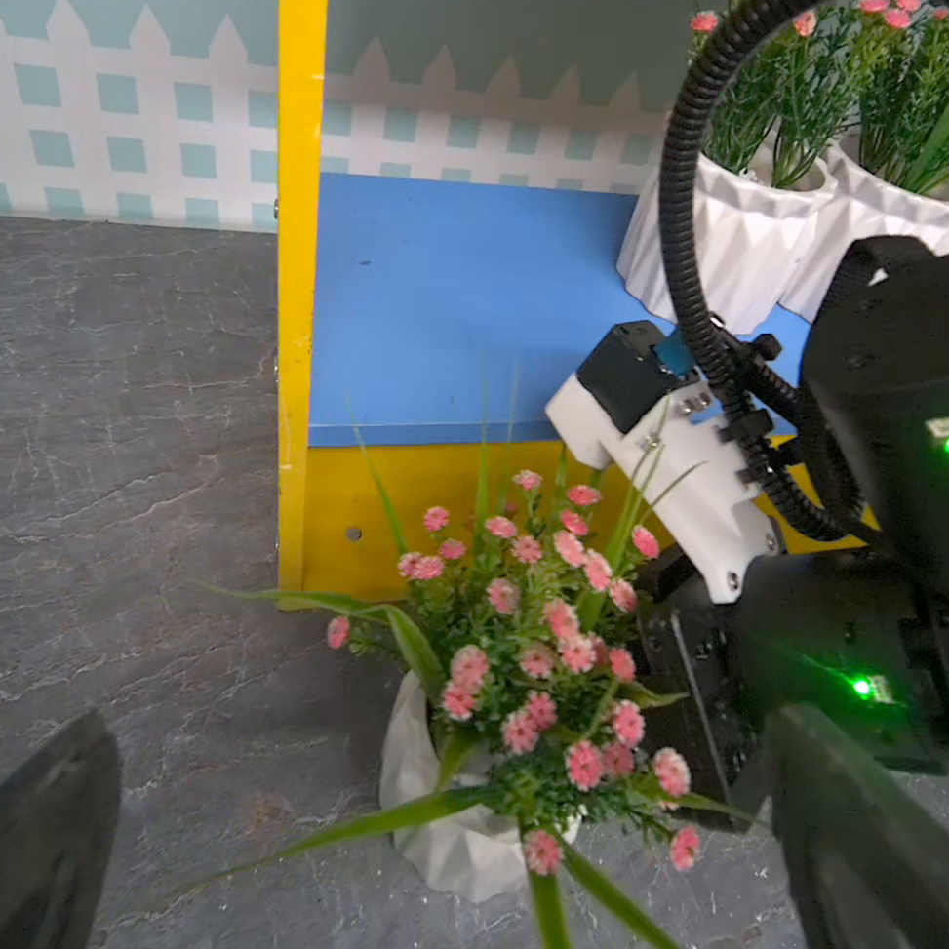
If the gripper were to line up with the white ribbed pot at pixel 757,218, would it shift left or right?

Right

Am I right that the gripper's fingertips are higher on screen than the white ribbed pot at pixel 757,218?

No

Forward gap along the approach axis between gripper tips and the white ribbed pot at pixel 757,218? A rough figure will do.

25 cm

